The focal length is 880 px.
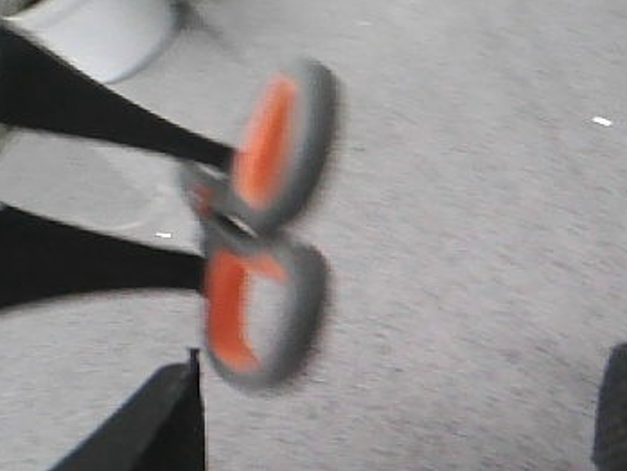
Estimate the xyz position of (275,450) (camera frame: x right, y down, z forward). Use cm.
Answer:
(-2.1, 12.6, 53.3)

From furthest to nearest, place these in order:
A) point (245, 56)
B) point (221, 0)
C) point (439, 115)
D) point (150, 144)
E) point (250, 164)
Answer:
1. point (221, 0)
2. point (245, 56)
3. point (439, 115)
4. point (150, 144)
5. point (250, 164)

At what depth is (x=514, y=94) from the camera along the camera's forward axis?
0.622m

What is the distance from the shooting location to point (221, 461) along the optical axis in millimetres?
556

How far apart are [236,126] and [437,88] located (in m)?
0.247

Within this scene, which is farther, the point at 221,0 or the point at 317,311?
the point at 221,0

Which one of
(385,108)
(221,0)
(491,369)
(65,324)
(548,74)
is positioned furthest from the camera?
(221,0)

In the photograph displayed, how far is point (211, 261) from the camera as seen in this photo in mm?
236

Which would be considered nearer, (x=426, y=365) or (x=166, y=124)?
(x=166, y=124)

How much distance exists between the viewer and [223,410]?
58.6 centimetres

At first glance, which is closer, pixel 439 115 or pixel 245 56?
pixel 439 115

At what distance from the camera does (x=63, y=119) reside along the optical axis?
0.249 m

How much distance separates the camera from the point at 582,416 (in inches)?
16.43

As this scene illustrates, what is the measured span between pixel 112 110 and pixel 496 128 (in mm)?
402

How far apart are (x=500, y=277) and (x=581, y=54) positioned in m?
0.197

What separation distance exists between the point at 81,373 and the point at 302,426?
262 mm

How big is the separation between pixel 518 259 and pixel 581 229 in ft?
0.134

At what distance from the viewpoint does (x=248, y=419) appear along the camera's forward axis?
566 mm

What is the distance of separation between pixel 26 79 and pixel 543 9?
20.30 inches

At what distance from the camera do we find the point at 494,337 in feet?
1.580

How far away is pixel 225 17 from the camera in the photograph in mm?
1084

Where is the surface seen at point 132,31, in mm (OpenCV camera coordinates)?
(-226, -256, 1118)

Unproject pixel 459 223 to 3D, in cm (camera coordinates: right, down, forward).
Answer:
(9.4, -0.7, 56.4)
